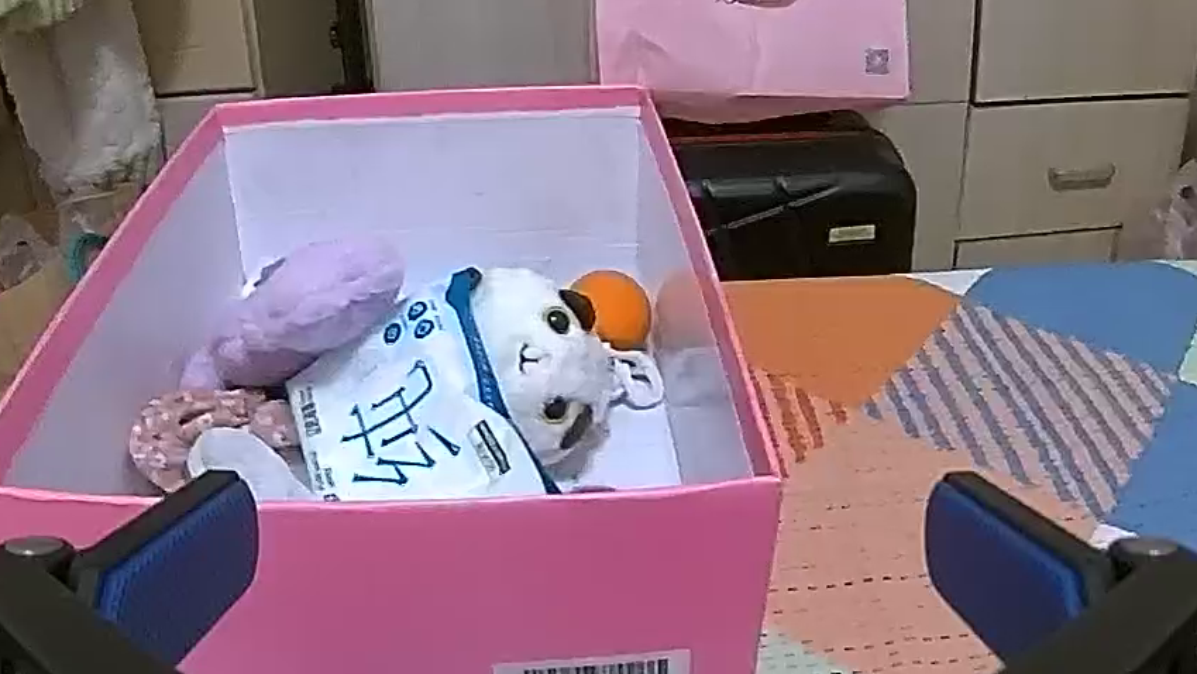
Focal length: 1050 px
which farther the white plush toy at (485, 380) vs the patchwork quilted cover at (1159, 399) = the patchwork quilted cover
camera depth of the orange ball at (635, 316) = 457mm
the purple plush at (322, 298) width (real) = 36mm
straight-line distance the purple plush at (322, 298) to the pink cardboard shoebox at (580, 629) = 147mm
